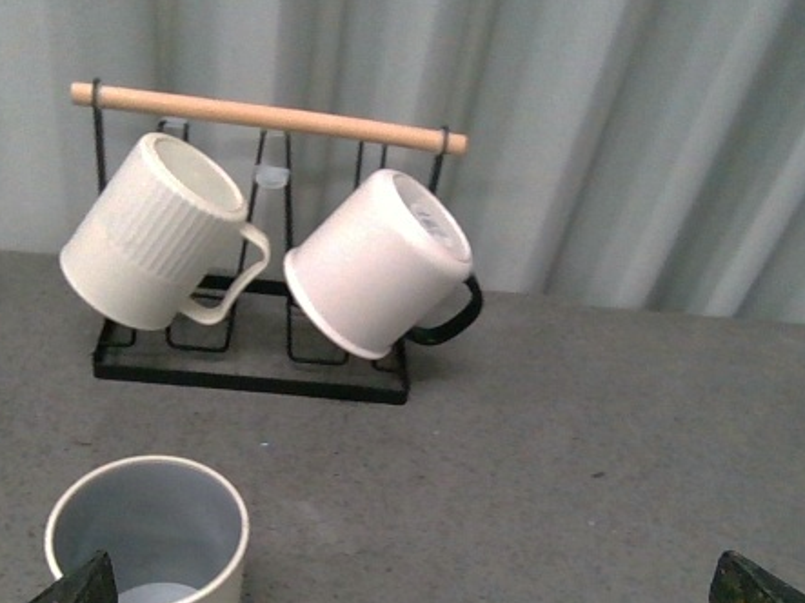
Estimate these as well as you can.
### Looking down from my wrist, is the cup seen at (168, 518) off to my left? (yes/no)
Yes

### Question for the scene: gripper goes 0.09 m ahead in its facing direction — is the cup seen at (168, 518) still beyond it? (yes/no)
Yes

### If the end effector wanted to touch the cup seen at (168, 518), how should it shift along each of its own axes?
Left by 0.092 m; down by 0.150 m; forward by 0.198 m

